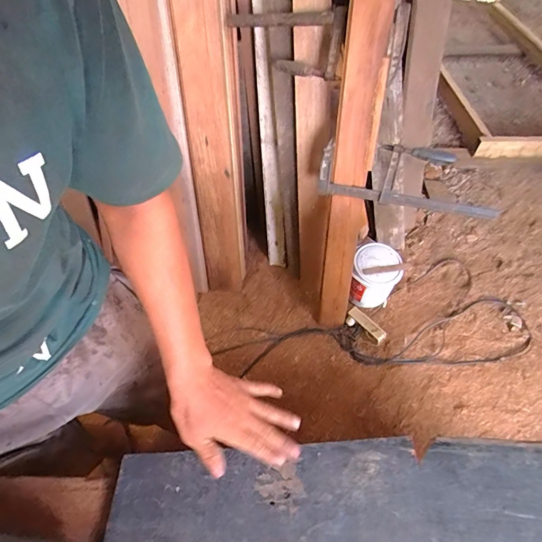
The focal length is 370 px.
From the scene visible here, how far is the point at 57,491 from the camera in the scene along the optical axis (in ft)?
1.64

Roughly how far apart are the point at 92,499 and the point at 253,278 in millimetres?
1140

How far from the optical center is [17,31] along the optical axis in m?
0.19

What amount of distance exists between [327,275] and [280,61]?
2.275ft

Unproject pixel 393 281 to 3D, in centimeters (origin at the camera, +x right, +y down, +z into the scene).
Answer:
(43.9, 3.9, 132.4)

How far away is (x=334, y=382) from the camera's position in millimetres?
1288

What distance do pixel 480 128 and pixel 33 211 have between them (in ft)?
7.63

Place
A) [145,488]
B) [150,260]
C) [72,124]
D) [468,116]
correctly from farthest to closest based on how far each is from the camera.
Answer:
[468,116], [145,488], [150,260], [72,124]

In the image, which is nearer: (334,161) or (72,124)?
(72,124)

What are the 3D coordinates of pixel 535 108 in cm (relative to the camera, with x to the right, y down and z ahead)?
(163.8, -100.2, 229.1)

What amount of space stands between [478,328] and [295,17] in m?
1.24

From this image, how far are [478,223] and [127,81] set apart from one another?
1879mm

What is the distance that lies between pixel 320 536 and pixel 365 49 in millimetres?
1017

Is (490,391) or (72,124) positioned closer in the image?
(72,124)

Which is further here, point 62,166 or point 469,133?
point 469,133

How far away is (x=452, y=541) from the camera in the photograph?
46.4 cm

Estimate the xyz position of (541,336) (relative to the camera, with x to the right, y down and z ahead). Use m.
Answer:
(1.028, 0.249, 1.407)

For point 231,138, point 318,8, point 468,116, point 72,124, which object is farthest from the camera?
point 468,116

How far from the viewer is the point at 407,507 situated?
1.589 feet

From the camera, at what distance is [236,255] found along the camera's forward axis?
143.2cm

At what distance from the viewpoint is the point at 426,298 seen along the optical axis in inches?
59.42

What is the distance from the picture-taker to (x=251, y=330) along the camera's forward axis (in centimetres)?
143.8

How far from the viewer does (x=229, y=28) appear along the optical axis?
3.675ft
